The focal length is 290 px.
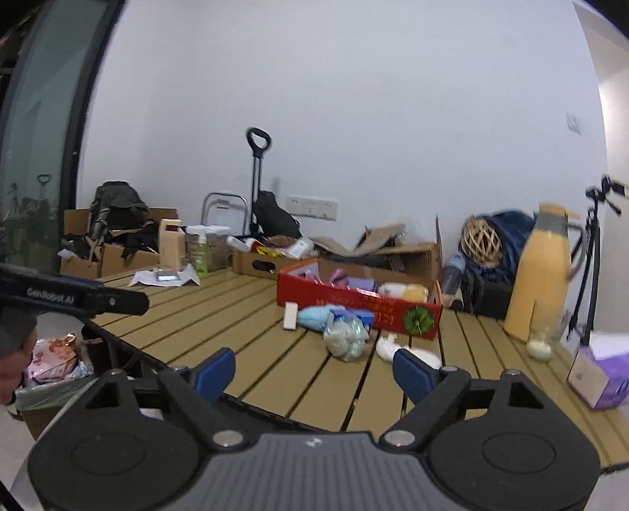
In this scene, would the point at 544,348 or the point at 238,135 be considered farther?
the point at 238,135

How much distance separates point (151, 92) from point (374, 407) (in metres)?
2.215

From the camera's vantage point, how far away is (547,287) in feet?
1.539

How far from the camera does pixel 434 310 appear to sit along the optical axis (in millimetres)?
487

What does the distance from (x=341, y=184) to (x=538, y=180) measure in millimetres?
937

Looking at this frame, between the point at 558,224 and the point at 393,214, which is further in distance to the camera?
the point at 393,214

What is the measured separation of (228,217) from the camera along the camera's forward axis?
4.888 feet

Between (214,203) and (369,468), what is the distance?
1628 mm

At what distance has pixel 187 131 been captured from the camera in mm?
1451

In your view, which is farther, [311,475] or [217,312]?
[217,312]

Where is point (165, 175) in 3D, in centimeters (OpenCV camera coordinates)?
(-92.9, -68.0, 155.6)

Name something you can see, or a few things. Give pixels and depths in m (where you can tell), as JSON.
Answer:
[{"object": "bag", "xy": [346, 338], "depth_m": 0.402}, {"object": "red box", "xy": [354, 305]}]

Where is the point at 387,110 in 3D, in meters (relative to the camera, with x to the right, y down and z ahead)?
(0.327, -0.789, 1.129)

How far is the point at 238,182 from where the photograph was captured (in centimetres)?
142.9

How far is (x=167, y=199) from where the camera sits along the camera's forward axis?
1590 millimetres

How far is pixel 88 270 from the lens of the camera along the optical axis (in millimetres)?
1128

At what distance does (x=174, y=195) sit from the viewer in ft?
5.143

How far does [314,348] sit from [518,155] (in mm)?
1257
